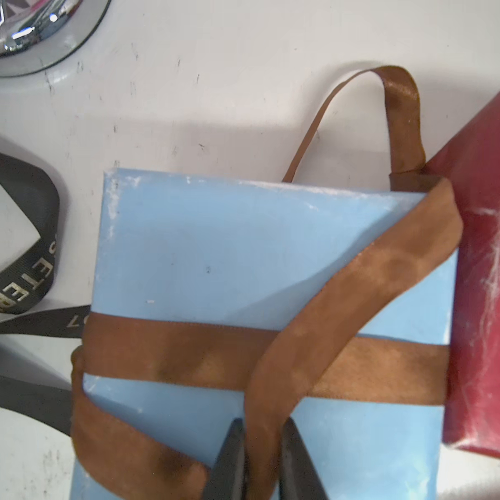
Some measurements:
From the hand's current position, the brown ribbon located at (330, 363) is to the right.
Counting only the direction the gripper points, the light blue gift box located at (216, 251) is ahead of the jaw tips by 3.0 centimetres.
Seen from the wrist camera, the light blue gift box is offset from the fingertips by 0.8 centimetres to the left.
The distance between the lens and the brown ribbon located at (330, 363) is 9.4 centimetres.
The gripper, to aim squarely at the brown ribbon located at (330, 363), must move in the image up.
